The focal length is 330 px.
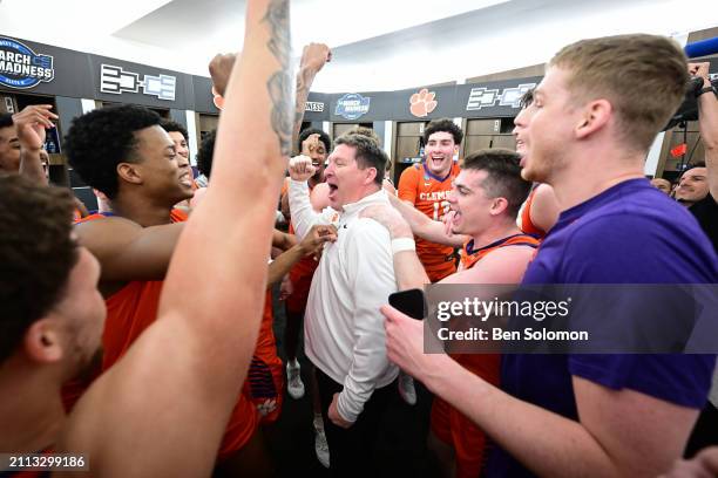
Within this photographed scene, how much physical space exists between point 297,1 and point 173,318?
5.65 meters

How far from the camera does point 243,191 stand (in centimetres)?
54

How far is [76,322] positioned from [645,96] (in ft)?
4.19

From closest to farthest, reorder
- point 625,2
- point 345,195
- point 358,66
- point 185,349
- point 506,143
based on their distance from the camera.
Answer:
point 185,349, point 345,195, point 625,2, point 506,143, point 358,66

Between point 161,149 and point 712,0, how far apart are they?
7.19 metres

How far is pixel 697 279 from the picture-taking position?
64 cm

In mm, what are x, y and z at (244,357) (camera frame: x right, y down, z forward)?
(-190, 198, 545)

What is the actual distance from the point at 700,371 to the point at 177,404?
92 centimetres

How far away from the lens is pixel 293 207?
225 cm

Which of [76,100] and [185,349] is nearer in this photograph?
[185,349]

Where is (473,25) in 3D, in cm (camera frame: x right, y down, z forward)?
(195, -364, 559)

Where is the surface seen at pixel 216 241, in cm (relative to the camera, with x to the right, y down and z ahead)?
(-22, 0, 52)

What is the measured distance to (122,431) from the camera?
49cm

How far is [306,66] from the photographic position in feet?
4.20

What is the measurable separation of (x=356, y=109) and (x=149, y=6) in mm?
4789

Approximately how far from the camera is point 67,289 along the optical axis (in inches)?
20.9

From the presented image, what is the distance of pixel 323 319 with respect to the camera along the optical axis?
168 cm

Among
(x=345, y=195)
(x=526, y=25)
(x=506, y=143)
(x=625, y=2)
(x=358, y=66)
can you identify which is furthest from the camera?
(x=358, y=66)

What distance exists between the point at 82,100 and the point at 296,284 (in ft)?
18.3

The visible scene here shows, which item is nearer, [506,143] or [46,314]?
[46,314]

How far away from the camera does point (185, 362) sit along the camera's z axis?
0.50 meters

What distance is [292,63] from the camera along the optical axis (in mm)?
631

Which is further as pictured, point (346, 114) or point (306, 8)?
point (346, 114)
